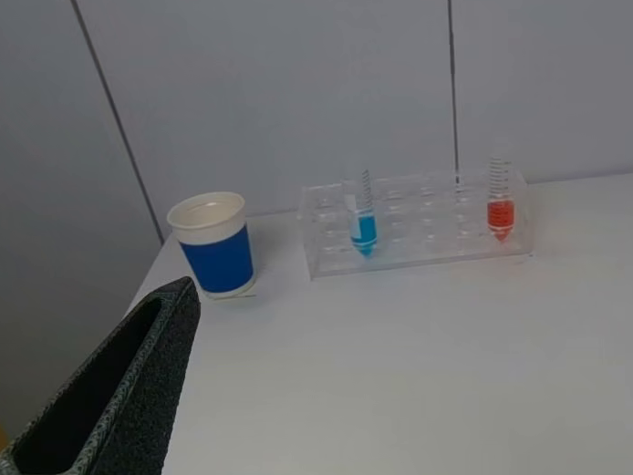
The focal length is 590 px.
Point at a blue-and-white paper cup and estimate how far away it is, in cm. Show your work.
Position in the image: (206, 217)
Edges: (203, 194), (218, 297)
Apparent span = sqrt((218 - 203)^2 + (297 - 194)^2) = 104 px
Real span ≈ 11.0 cm
Depth = focal length * real span / apparent span = 590 * 11.0 / 104 = 62.4 cm
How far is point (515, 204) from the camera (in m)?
0.638
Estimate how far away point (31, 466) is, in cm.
7.6
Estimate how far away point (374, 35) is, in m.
0.657
